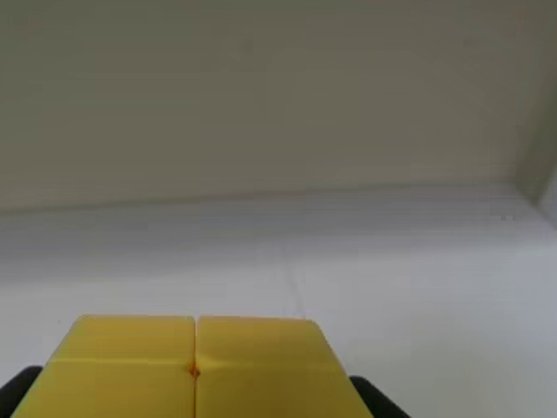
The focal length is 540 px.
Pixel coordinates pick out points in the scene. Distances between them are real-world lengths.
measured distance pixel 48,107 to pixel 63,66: 2.6 cm
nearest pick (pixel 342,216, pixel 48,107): pixel 48,107
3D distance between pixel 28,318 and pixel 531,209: 31.5 cm
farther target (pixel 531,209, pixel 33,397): pixel 531,209
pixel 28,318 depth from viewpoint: 25.1 cm
